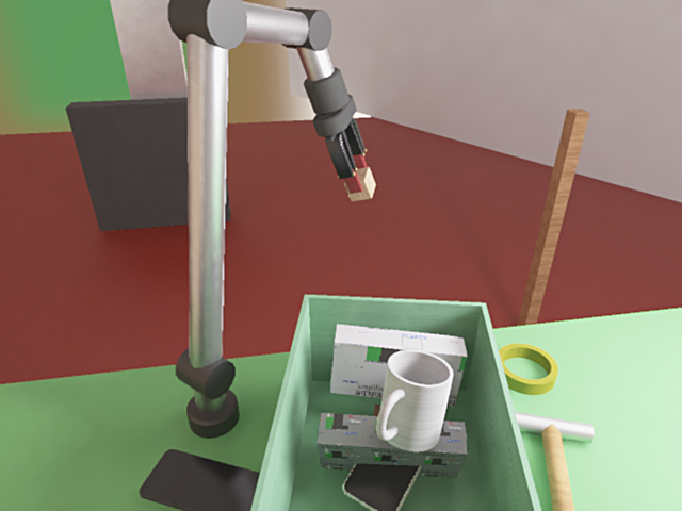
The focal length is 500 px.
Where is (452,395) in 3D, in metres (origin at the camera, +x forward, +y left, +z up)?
(0.699, -0.155, -0.195)

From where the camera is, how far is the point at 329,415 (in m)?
0.63

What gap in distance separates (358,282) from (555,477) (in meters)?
1.94

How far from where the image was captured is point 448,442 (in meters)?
0.61

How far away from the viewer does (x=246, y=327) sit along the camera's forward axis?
2.26 metres

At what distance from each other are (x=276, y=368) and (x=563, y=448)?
1.466 feet

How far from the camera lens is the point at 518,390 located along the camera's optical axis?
0.80 metres

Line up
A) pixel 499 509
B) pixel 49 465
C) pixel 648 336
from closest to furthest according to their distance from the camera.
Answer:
1. pixel 499 509
2. pixel 49 465
3. pixel 648 336

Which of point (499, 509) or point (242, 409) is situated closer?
point (499, 509)

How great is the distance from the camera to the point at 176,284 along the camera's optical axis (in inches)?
100.43

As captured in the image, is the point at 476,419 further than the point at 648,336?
No

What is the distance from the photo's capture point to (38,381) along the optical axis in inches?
32.27

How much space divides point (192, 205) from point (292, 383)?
0.25 meters

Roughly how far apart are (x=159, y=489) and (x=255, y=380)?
8.68 inches

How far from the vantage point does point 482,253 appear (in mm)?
2808

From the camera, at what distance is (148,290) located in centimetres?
251.1

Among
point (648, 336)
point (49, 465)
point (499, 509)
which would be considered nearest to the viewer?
point (499, 509)

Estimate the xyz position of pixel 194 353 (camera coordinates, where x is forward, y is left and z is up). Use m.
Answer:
(0.668, 0.195, -0.131)

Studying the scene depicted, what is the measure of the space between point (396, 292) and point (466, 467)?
5.973 feet

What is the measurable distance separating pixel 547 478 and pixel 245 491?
397 millimetres

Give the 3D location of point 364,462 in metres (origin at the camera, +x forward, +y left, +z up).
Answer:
(0.648, -0.031, -0.267)

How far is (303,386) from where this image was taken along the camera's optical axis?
714mm

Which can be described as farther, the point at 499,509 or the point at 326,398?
the point at 326,398
